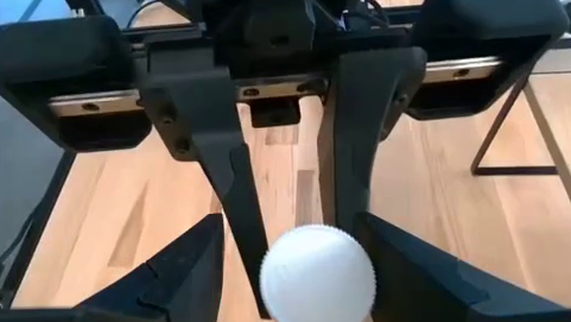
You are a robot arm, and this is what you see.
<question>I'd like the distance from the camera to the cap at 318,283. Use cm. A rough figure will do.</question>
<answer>9</answer>
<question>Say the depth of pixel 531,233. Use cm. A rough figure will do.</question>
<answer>41</answer>
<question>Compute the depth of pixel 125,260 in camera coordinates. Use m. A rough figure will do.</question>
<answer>0.43</answer>
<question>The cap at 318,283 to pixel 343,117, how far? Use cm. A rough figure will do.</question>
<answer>6</answer>
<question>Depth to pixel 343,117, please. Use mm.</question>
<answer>129</answer>
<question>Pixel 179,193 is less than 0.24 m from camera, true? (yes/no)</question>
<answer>No.</answer>
